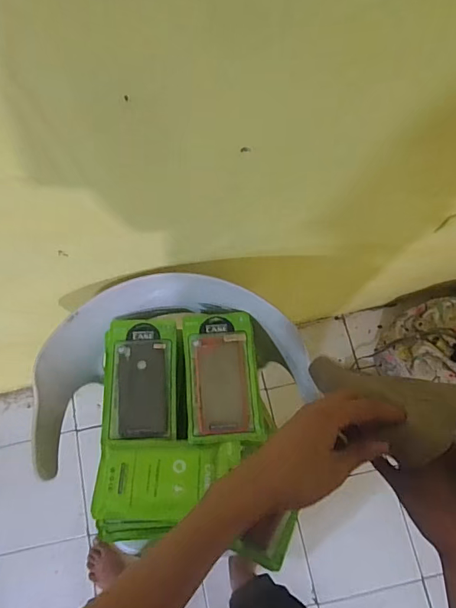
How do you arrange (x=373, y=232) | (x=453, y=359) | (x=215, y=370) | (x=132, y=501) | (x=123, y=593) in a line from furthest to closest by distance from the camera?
1. (x=453, y=359)
2. (x=373, y=232)
3. (x=215, y=370)
4. (x=132, y=501)
5. (x=123, y=593)

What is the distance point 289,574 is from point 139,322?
2.957 ft

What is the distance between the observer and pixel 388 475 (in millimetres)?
464

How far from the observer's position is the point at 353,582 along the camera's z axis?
1152mm

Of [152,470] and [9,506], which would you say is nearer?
[152,470]

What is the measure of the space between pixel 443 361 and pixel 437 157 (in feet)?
2.245

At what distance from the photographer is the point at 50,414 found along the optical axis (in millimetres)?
733

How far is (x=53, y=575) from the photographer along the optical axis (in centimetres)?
124.0

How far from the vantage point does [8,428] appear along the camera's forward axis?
1.349m

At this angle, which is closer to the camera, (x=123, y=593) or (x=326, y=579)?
(x=123, y=593)

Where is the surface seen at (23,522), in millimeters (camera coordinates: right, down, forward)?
(-590, 631, 1281)

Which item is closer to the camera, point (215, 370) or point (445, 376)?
point (215, 370)

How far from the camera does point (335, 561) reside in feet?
3.888

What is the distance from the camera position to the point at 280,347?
0.741 meters

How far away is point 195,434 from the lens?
0.679 meters

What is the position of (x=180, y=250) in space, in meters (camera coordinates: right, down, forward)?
(-0.073, -0.082, 0.678)

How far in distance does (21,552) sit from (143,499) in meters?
0.892

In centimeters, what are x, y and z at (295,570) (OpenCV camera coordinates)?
(18.5, 73.6, 122.5)

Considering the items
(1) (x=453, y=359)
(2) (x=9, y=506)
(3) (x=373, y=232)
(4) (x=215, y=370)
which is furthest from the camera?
(2) (x=9, y=506)

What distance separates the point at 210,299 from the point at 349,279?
43.4 centimetres

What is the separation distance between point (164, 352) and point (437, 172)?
50.4 centimetres

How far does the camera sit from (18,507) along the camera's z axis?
4.227 ft

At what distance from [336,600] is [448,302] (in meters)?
0.847
